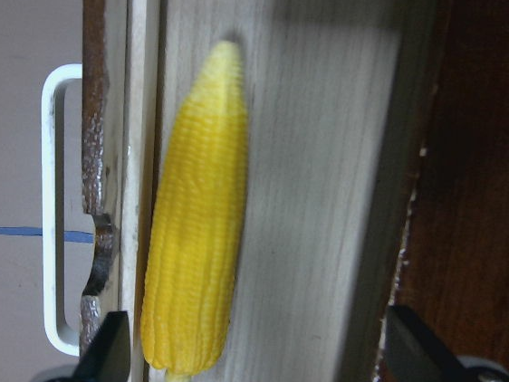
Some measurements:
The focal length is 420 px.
Horizontal alignment with the corn at (197, 219) requires moving which way, left or right? Tell me briefly. Left.
How far do you have to raise or lower the gripper, in its own frame, to point straight at the corn at (197, 219)? Tell me briefly. Move 32mm up.
How far does the TCP still need to travel forward to reach the level of the corn at (197, 219)? Tell me briefly. Looks like 26mm.
